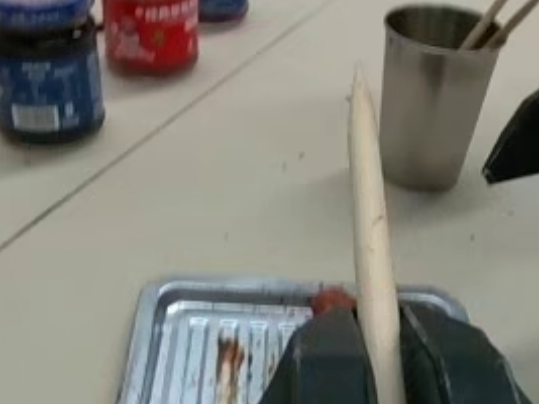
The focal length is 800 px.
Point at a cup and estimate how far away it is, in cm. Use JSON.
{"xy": [441, 95], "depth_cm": 39.7}
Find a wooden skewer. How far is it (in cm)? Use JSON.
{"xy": [374, 314], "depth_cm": 9.4}
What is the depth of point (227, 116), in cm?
47.4
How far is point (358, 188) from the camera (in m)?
0.119
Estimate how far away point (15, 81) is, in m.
0.408
